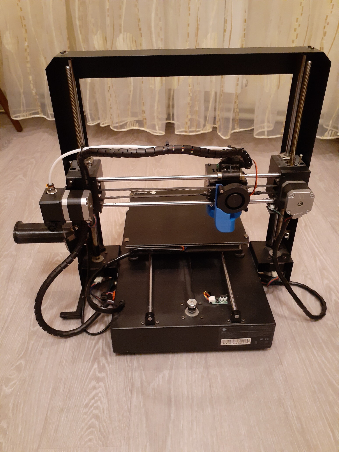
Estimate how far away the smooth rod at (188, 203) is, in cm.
60.5
